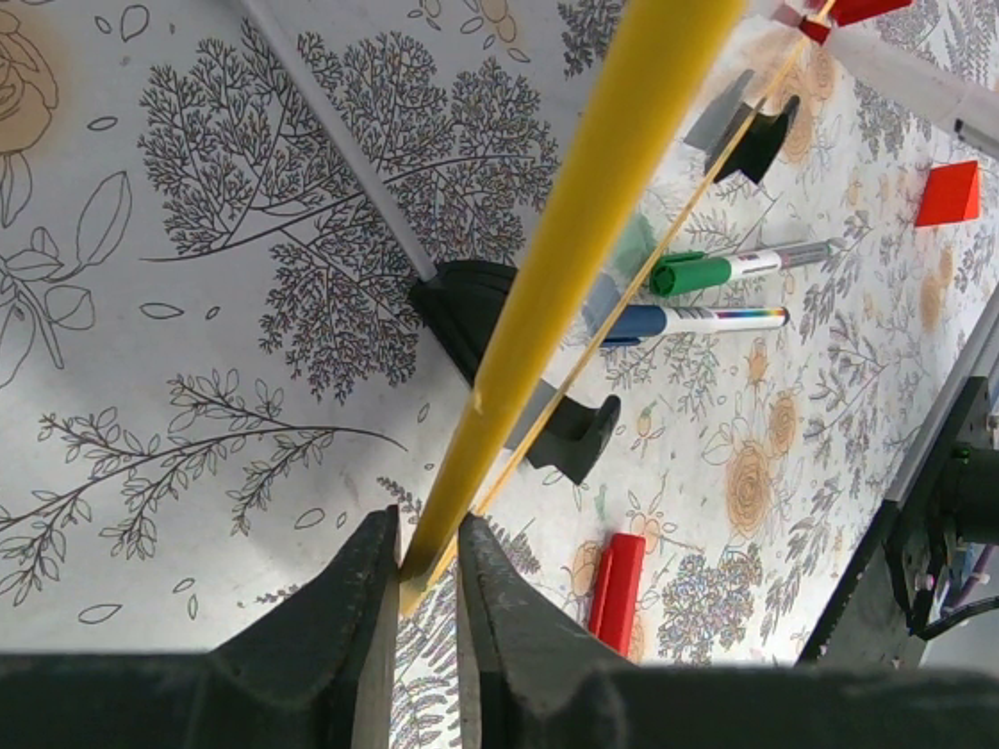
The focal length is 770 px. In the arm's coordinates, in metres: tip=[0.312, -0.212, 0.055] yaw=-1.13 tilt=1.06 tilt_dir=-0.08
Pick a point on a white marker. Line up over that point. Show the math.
White marker: pixel (990, 123)
Where the gripper would land: (300, 512)
Gap right in the image ≈ 0.089 m
Gap up in the image ≈ 0.082 m
Image right, in the arm's axes = (cos(yaw), sin(yaw)) = (cos(-1.13), sin(-1.13)) = (0.427, -0.904)
Image up, in the arm's axes = (-sin(yaw), cos(yaw)) = (0.904, 0.427)
Move = gap right × image right + gap up × image up = 0.089 × (0.427, -0.904) + 0.082 × (0.904, 0.427) = (0.112, -0.045) m
Goal = tip + move = (0.312, -0.212) + (0.112, -0.045) = (0.424, -0.257) m
Distance to move = √(0.112² + (-0.045)²) = 0.121 m
Lined up to begin with (within 0.02 m)? 0.121 ≥ 0.02, so no
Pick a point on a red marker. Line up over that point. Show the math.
Red marker: pixel (618, 578)
Where the gripper would land: (300, 512)
Gap right in the image ≈ 0.122 m
Gap up in the image ≈ -0.031 m
Image right, in the arm's axes = (cos(yaw), sin(yaw)) = (cos(-1.13), sin(-1.13)) = (0.427, -0.904)
Image up, in the arm's axes = (-sin(yaw), cos(yaw)) = (0.904, 0.427)
Move = gap right × image right + gap up × image up = 0.122 × (0.427, -0.904) + (-0.031) × (0.904, 0.427) = (0.024, -0.124) m
Goal = tip + move = (0.312, -0.212) + (0.024, -0.124) = (0.336, -0.336) m
Distance to move = √(0.024² + (-0.124)²) = 0.126 m
Lined up to begin with (within 0.02 m)? 0.126 ≥ 0.02, so no
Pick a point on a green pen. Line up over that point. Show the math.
Green pen: pixel (685, 271)
Where the gripper would land: (300, 512)
Gap right in the image ≈ 0.154 m
Gap up in the image ≈ 0.076 m
Image right, in the arm's axes = (cos(yaw), sin(yaw)) = (cos(-1.13), sin(-1.13)) = (0.427, -0.904)
Image up, in the arm's axes = (-sin(yaw), cos(yaw)) = (0.904, 0.427)
Move = gap right × image right + gap up × image up = 0.154 × (0.427, -0.904) + 0.076 × (0.904, 0.427) = (0.134, -0.107) m
Goal = tip + move = (0.312, -0.212) + (0.134, -0.107) = (0.446, -0.319) m
Distance to move = √(0.134² + (-0.107)²) = 0.171 m
Lined up to begin with (within 0.02 m)? 0.171 ≥ 0.02, so no
